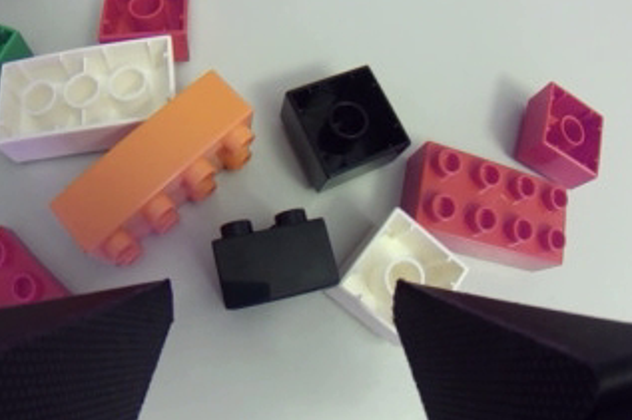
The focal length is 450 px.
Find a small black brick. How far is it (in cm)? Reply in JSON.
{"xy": [282, 259], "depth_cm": 12.0}
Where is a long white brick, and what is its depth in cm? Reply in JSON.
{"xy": [82, 100], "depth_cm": 13.7}
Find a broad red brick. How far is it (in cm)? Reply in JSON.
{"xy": [485, 202], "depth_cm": 14.6}
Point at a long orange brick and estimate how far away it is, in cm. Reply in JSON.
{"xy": [152, 168], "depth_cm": 12.2}
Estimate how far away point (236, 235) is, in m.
0.121
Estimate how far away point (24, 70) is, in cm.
13.6
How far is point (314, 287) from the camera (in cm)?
11.9
